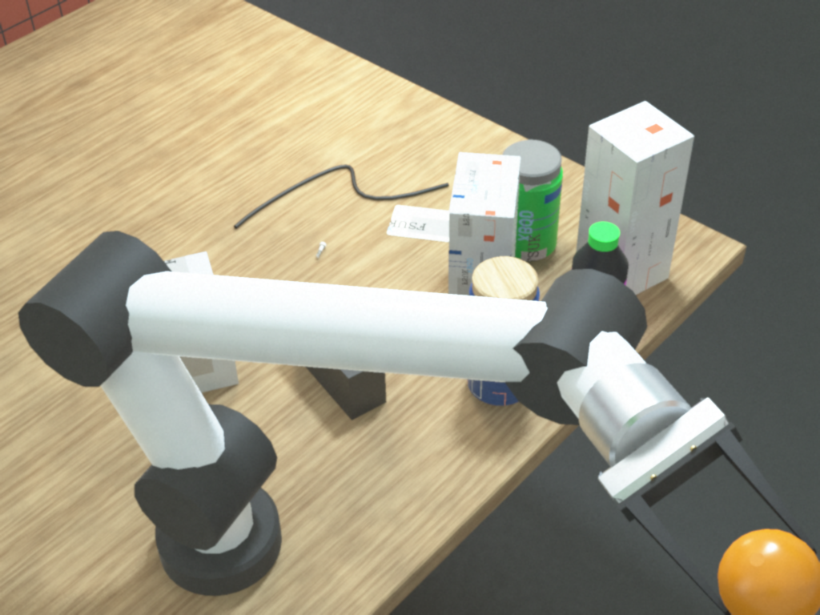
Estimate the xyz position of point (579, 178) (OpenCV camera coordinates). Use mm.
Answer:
(207, -157, 1500)

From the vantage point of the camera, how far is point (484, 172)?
1260 millimetres

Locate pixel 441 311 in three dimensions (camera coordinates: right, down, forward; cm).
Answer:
(2.4, 0.3, 94.0)

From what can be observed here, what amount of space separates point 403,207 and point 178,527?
559 millimetres

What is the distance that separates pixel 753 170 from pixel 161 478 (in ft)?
6.27

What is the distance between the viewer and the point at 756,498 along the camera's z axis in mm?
2001

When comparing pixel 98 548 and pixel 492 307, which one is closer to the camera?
pixel 492 307

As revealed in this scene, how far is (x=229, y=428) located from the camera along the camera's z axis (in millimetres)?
1038

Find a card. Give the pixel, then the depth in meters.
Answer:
(420, 223), 1.443 meters

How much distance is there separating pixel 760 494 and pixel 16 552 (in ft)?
2.22

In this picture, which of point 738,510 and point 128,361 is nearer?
point 128,361

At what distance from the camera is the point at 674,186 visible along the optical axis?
1267mm

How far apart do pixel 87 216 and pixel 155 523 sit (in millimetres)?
531

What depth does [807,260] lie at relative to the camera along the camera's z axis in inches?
94.80

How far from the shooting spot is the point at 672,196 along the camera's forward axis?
1276mm

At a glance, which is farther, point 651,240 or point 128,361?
point 651,240

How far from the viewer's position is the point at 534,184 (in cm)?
131.3

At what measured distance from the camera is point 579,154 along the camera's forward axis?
2.66 m
